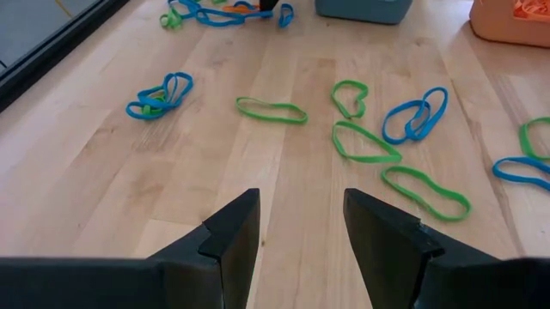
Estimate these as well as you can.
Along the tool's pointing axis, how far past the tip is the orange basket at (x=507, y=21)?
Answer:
309 millimeters
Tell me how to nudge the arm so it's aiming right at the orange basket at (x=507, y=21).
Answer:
right 293 millimeters, then up 101 millimeters
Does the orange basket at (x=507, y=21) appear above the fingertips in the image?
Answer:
yes
